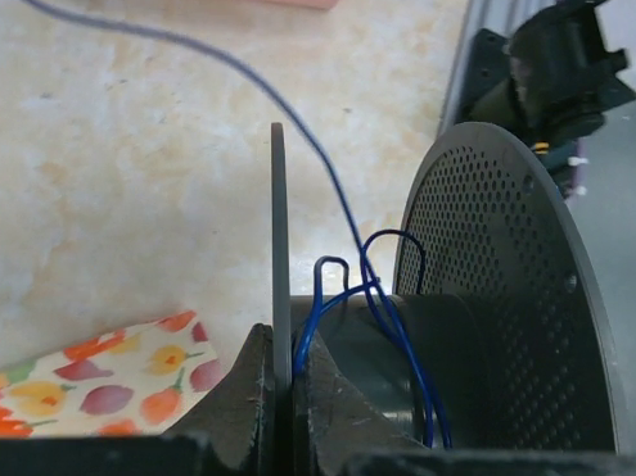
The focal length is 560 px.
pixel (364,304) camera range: 17.3cm.
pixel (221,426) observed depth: 8.0cm.
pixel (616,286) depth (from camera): 53.7cm.
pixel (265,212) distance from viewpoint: 43.0cm.
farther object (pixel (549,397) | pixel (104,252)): Pixel (104,252).
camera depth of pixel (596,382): 11.2cm.
